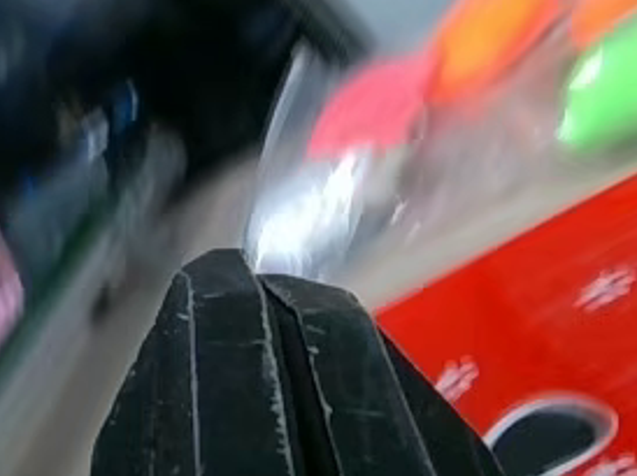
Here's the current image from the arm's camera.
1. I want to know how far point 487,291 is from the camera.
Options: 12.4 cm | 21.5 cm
21.5 cm
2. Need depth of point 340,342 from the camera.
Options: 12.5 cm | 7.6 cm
7.6 cm
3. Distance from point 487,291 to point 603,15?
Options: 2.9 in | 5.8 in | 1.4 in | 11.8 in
11.8 in
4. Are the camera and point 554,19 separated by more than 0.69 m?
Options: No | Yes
No
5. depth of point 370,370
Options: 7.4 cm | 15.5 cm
7.4 cm
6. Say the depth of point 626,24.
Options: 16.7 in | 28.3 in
16.7 in
